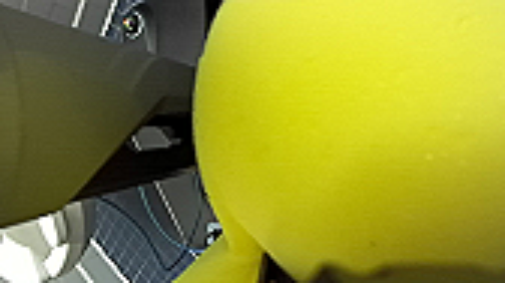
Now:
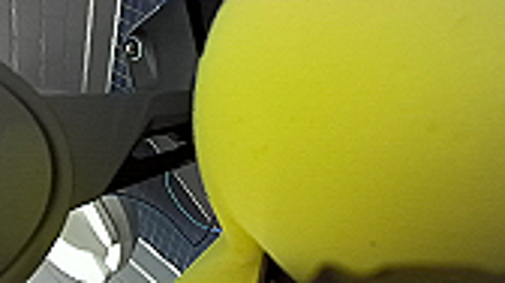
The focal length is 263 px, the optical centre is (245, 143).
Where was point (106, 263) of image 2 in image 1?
[46, 264]
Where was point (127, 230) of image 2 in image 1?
[81, 231]
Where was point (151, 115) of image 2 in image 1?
[161, 95]
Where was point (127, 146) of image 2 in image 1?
[118, 132]
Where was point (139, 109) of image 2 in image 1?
[146, 82]
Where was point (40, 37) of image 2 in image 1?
out of view
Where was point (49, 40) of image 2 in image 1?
out of view
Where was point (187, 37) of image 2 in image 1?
[199, 25]
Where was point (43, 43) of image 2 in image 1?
out of view
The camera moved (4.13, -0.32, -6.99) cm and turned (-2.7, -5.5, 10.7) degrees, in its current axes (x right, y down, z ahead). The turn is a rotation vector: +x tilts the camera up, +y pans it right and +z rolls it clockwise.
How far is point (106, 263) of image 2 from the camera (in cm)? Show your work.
Same point in image 1: (46, 264)
Lens distortion: small
With the camera's turn undone = (46, 264) rotated by (2.7, 5.5, -10.7) degrees = (109, 272)
Shift in y = 272 − 263 = 9 px, too small to triangulate
Estimated depth ≈ 72.8 cm
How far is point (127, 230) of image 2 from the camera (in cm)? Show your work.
Same point in image 1: (81, 231)
Lens distortion: small
With the camera's turn undone = (81, 231) rotated by (2.7, 5.5, -10.7) degrees = (133, 238)
Shift in y = 238 − 230 = 8 px, too small to triangulate
Estimated depth ≈ 66.6 cm
